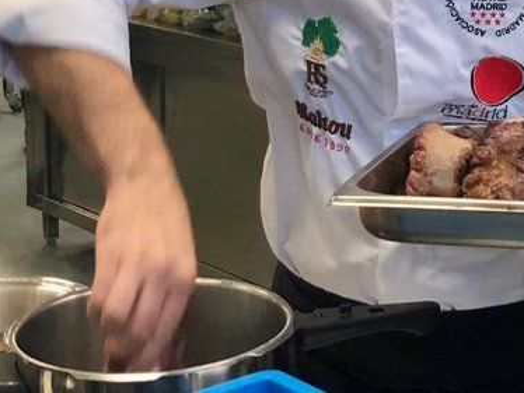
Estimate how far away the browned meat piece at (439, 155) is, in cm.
138.0
